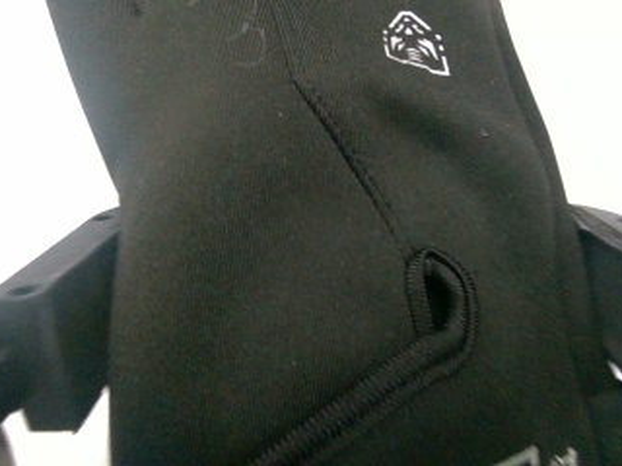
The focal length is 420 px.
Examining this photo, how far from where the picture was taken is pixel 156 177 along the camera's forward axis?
0.244 feet

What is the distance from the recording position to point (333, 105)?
0.074m

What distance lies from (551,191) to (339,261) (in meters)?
0.047

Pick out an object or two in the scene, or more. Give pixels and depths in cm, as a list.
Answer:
- glove [308,195]: 7.1 cm

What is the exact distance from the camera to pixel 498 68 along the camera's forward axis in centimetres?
9.1

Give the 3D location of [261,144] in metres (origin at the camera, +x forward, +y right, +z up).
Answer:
(0.073, -0.008, 0.015)

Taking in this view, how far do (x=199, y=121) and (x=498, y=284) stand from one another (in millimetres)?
59

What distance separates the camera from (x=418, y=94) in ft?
0.258

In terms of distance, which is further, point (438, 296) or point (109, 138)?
point (109, 138)

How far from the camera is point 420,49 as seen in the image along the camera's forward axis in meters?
0.084

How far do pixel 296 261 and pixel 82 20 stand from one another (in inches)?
2.73

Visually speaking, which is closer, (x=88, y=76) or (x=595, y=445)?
(x=595, y=445)

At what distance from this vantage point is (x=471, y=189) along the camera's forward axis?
75 millimetres

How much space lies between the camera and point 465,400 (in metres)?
0.062

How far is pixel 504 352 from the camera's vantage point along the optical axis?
2.55 inches

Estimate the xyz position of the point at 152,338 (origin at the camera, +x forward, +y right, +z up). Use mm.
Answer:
(65, -24, -16)
